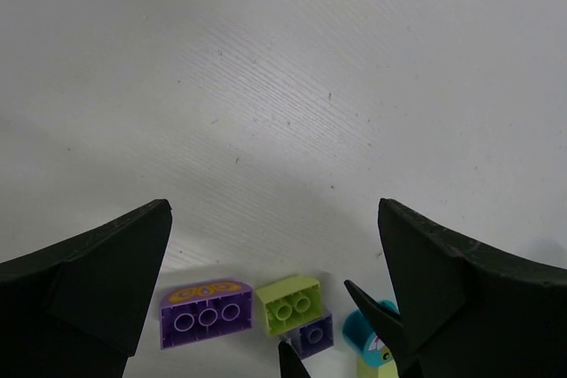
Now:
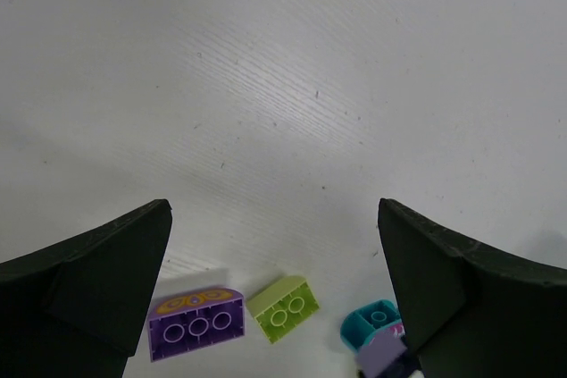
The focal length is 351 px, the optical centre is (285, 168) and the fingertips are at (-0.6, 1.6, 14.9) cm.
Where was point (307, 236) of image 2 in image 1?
[314, 234]
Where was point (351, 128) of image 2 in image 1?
[361, 130]
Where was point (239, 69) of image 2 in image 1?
[257, 68]
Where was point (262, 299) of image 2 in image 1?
[270, 293]
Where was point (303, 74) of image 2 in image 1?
[317, 76]
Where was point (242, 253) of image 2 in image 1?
[251, 247]
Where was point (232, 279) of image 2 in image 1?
[241, 272]
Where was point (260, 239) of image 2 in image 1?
[269, 234]
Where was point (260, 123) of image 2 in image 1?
[274, 121]
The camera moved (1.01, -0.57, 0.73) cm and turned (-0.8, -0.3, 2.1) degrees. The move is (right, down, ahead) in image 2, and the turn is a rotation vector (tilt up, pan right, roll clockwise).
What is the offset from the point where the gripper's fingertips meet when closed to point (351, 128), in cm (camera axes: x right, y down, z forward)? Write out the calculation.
Match in image 1: (361, 130)
Lens distortion: small
Without the rotation = (361, 130) rotated by (0.8, 0.3, -2.1) degrees = (362, 122)
Shift in x = 362 − 351 = 11 px
Pixels from centre = 362 − 285 = 77 px
Depth = (focal length × move right − pixels from centre × move ahead) ÷ shift = (351 × 1.01 − 77 × 0.73) ÷ 11 = (354.51 − 56.21) ÷ 11 = 298.3 ÷ 11 = 27.1 cm
Right of the camera = (x − centre x) × depth ÷ focal length = (351 − 285) × 27.1 ÷ 351 = 5.1 cm
Down from the camera = (y − centre y) × depth ÷ focal length = (128 − 168) × 27.1 ÷ 351 = -3.1 cm
From the fingertips = (right, down, depth) − fingertips = (5.1, -3.1, 27.1) − (-0.6, 1.6, 14.9) = (5.7, -4.7, 12.2) cm
Between the fingers? no
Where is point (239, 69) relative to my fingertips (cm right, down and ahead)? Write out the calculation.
Match in image 1: (257, 68)
Lens distortion: small
Without the rotation = (257, 68) rotated by (0.8, 0.3, -2.1) degrees = (255, 64)
Shift in x = 255 − 239 = 16 px
Pixels from centre = 255 − 285 = -30 px
Depth = (focal length × move right − pixels from centre × move ahead) ÷ shift = (351 × 1.01 − (-30) × 0.73) ÷ 16 = (354.51 − (-21.9)) ÷ 16 = 376.41 ÷ 16 = 23.5 cm
Right of the camera = (x − centre x) × depth ÷ focal length = (239 − 285) × 23.5 ÷ 351 = -3.1 cm
Down from the camera = (y − centre y) × depth ÷ focal length = (69 − 168) × 23.5 ÷ 351 = -6.6 cm
From the fingertips = (right, down, depth) − fingertips = (-3.1, -6.6, 23.5) − (-0.6, 1.6, 14.9) = (-2.5, -8.2, 8.6) cm
Between the fingers? no
